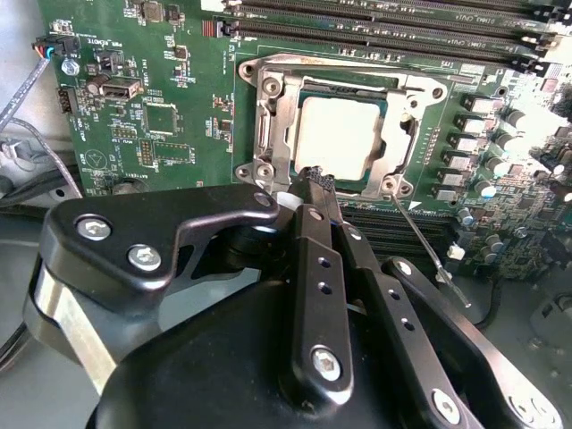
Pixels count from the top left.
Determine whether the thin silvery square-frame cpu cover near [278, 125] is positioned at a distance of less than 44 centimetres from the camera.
Yes

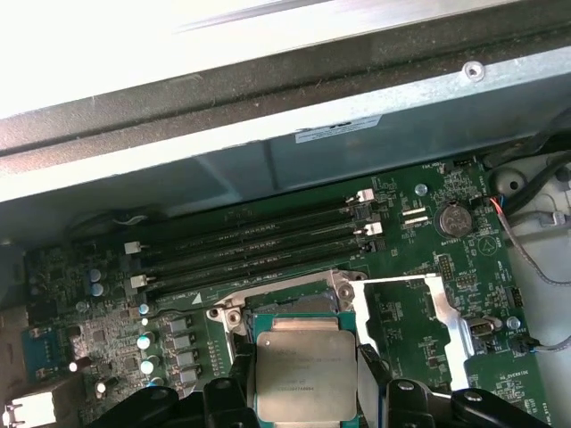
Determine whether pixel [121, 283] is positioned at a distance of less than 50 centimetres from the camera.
Yes

